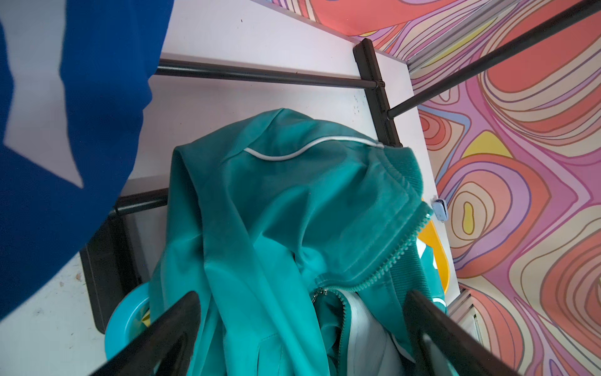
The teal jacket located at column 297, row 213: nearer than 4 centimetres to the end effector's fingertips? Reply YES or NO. NO
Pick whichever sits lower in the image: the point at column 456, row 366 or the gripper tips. the point at column 456, row 366
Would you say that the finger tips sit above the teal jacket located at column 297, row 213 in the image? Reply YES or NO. NO
